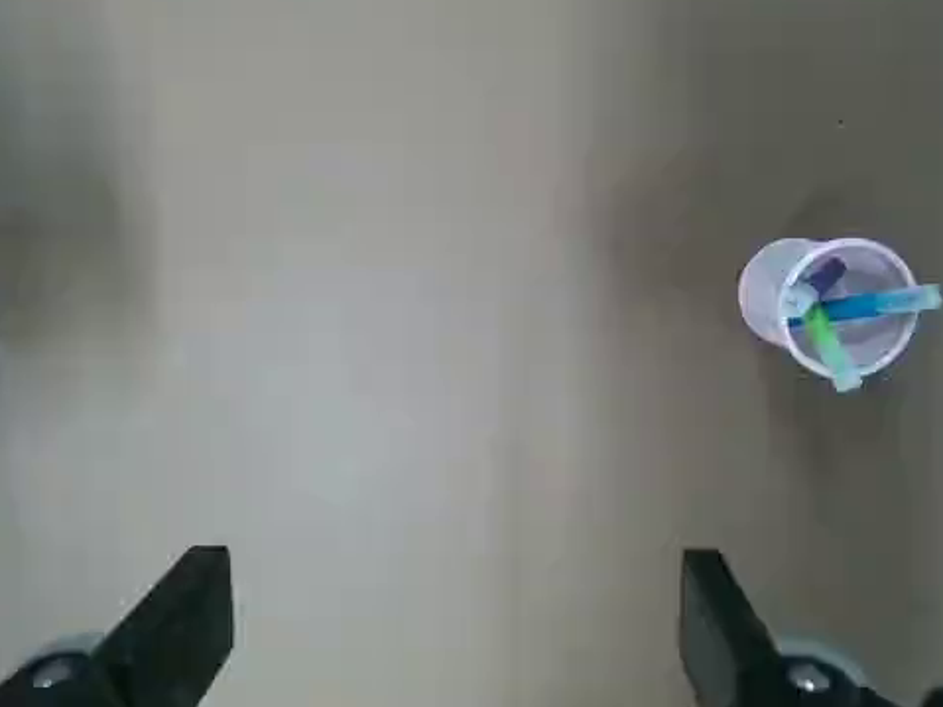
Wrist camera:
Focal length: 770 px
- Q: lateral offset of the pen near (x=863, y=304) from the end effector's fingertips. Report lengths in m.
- Right: 0.239 m.
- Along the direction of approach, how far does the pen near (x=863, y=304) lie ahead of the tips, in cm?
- Approximately 35.1 cm.
